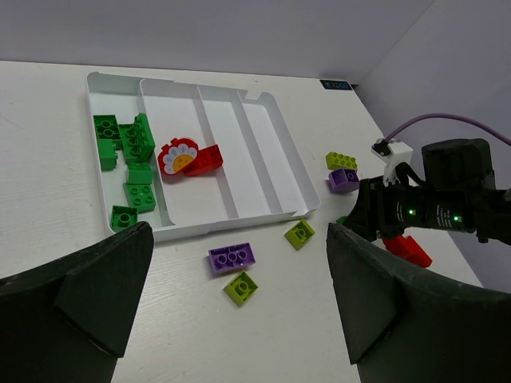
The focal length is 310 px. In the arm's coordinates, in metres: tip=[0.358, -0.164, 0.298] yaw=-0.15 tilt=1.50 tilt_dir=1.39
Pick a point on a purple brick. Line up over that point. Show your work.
Purple brick: pixel (235, 257)
Going straight down, the gripper lands at: (143, 336)
Offset right in the image ≈ 0.102 m
Offset up in the image ≈ 0.108 m
Image right, in the arm's axes = (cos(yaw), sin(yaw)) = (cos(-0.15), sin(-0.15)) = (0.989, -0.149)
Image up, in the arm's axes = (-sin(yaw), cos(yaw)) = (0.149, 0.989)
Move = offset right · image right + offset up · image up = 0.102 · (0.989, -0.149) + 0.108 · (0.149, 0.989) = (0.117, 0.092) m
Goal = tip + move = (0.358, -0.164) + (0.117, 0.092) = (0.475, -0.072) m
Distance to move = √(0.117² + 0.092²) = 0.149 m
Lined up already (within 0.02 m)? 0.149 ≥ 0.02, so no
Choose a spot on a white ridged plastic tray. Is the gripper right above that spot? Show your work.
White ridged plastic tray: pixel (261, 185)
Going straight down, the gripper lands at: (143, 336)
Offset right in the image ≈ 0.150 m
Offset up in the image ≈ 0.253 m
Image right, in the arm's axes = (cos(yaw), sin(yaw)) = (cos(-0.15), sin(-0.15)) = (0.989, -0.149)
Image up, in the arm's axes = (-sin(yaw), cos(yaw)) = (0.149, 0.989)
Move = offset right · image right + offset up · image up = 0.150 · (0.989, -0.149) + 0.253 · (0.149, 0.989) = (0.186, 0.228) m
Goal = tip + move = (0.358, -0.164) + (0.186, 0.228) = (0.544, 0.064) m
Distance to move = √(0.186² + 0.228²) = 0.294 m
Lined up (within 0.02 m)? 0.294 ≥ 0.02, so no
